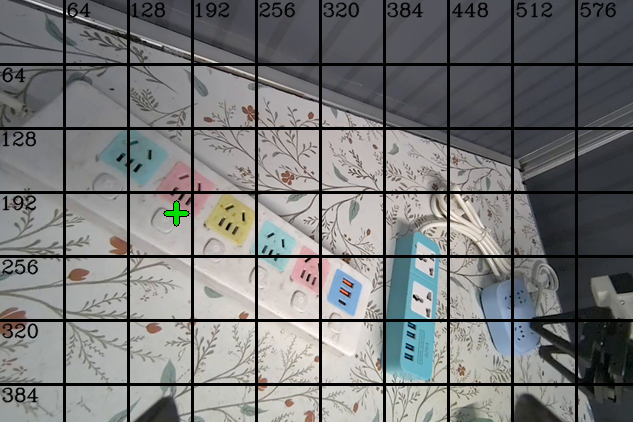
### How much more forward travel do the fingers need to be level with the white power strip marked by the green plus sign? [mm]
177 mm forward.

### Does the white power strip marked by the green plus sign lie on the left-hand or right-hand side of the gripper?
Left, that's it.

